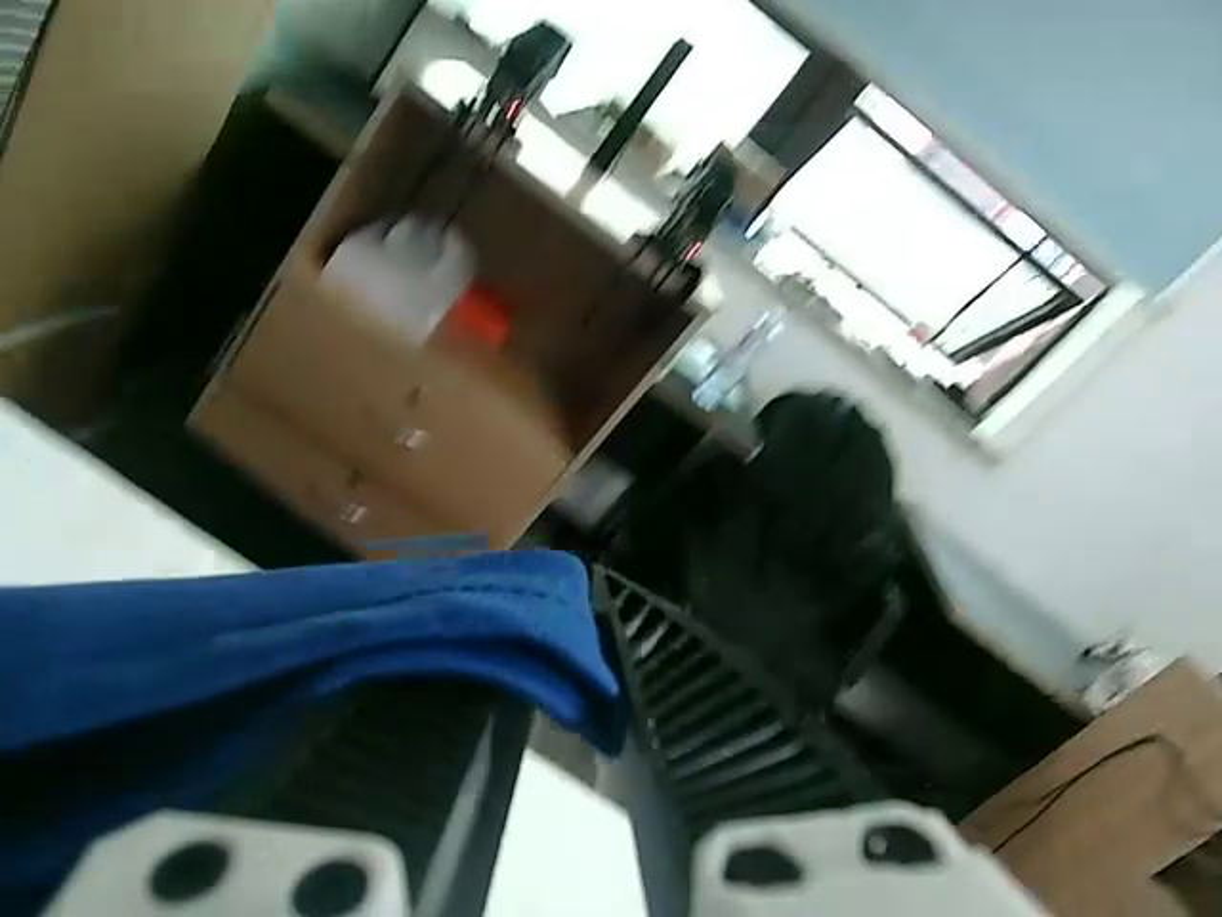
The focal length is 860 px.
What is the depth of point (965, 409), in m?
2.560
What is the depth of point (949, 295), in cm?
248.2
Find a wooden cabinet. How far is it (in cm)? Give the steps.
Location: (440, 402)
Endpoints: (291, 249), (578, 467)
Size in pixels = sqrt((578 - 291)^2 + (467 - 249)^2) = 360 px
True size: about 67.1 cm
Depth = focal length * true size / size in pixels = 860 * 67.1 / 360 = 160.3 cm
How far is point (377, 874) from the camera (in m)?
0.071
